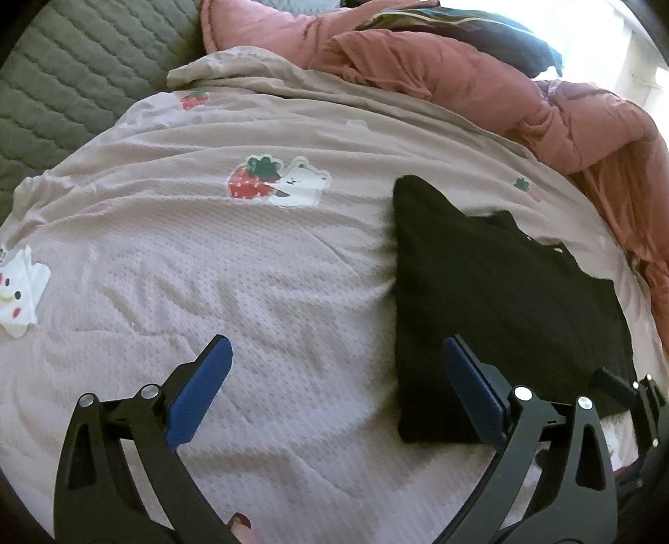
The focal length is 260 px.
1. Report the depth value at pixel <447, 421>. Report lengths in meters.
0.111
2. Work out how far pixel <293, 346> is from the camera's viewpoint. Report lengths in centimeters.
14.2
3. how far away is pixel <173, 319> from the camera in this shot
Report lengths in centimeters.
13.4
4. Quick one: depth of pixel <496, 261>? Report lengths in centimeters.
20.7
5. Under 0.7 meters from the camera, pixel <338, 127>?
yep
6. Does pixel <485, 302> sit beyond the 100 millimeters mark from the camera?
yep
